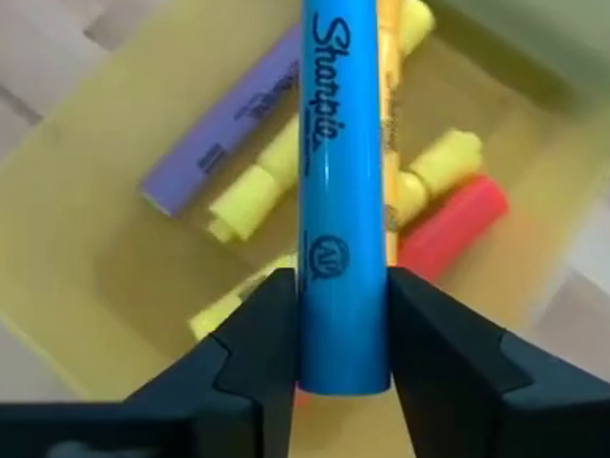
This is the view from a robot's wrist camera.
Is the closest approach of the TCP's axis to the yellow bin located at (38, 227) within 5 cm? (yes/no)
no

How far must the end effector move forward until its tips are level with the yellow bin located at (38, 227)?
8.1 cm

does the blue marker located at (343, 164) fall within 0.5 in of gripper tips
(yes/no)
no

